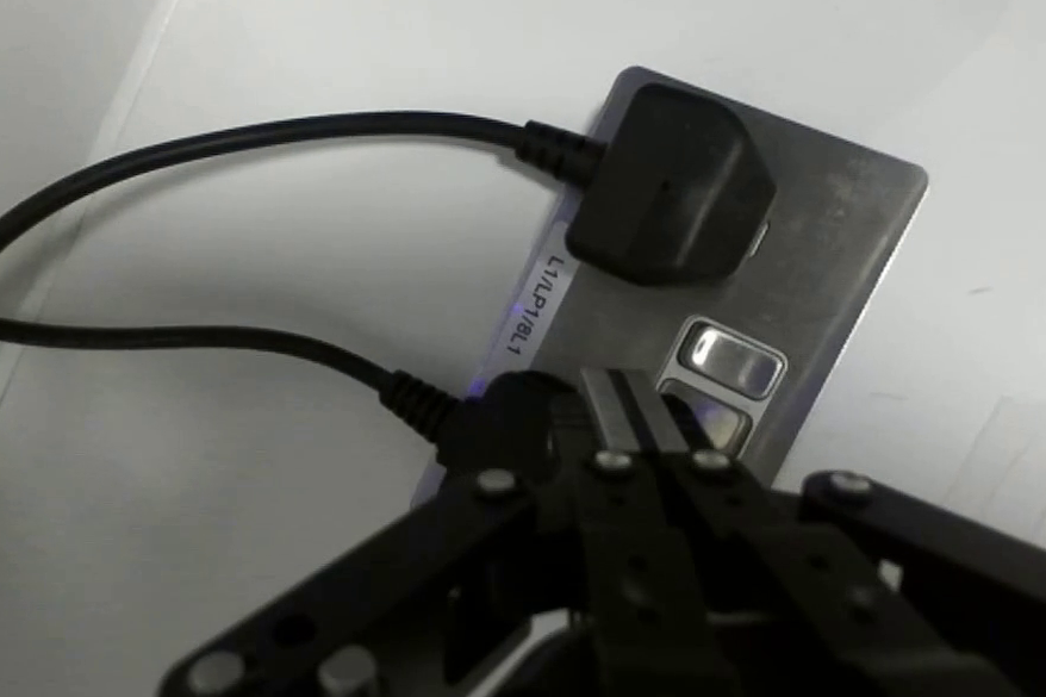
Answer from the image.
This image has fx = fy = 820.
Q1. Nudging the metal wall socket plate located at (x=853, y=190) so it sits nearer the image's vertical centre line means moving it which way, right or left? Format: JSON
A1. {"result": "left"}

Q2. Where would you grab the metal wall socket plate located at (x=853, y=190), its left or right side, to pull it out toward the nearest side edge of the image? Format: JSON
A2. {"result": "right"}

